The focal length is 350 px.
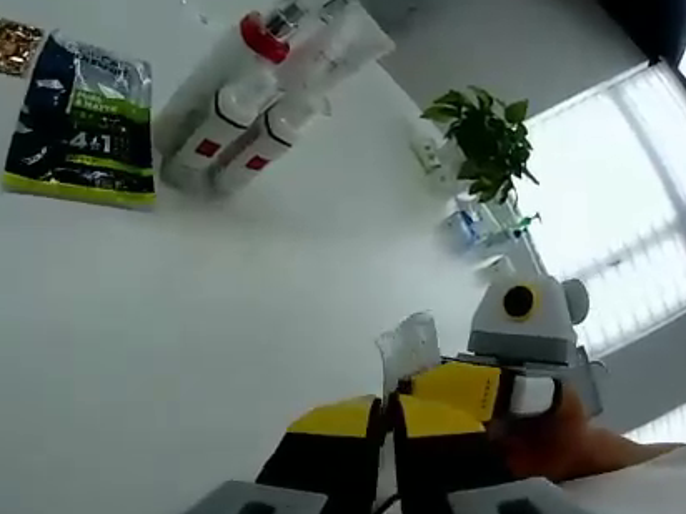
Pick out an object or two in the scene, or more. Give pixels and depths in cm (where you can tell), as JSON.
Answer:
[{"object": "red-capped bottle", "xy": [270, 40], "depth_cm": 19.2}, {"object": "small gold packet", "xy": [5, 45]}, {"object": "blue-and-green sachet pack", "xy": [84, 123]}, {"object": "potted plant", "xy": [483, 140], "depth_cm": 90.1}, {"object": "white table", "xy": [167, 365], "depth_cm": 19.4}]

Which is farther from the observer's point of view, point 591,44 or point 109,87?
point 591,44

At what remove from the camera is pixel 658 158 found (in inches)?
62.54

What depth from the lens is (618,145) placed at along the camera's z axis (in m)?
1.757

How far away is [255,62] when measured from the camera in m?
0.196

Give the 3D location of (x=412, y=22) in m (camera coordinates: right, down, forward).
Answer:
(0.545, -2.005, 2.485)

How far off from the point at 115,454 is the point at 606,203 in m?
2.538

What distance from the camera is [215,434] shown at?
0.644ft

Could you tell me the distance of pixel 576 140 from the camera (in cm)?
192.6

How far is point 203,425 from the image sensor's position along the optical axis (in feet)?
0.635

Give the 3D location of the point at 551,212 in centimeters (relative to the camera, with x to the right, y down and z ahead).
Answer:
(138.1, -28.7, 202.9)

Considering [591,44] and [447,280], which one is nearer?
[447,280]

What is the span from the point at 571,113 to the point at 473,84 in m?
0.772

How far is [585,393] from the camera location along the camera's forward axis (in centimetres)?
146.1

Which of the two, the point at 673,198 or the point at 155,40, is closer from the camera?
the point at 155,40

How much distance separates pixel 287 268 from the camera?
1.083 ft

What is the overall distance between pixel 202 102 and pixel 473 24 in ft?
9.503

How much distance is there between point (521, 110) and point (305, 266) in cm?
93.3
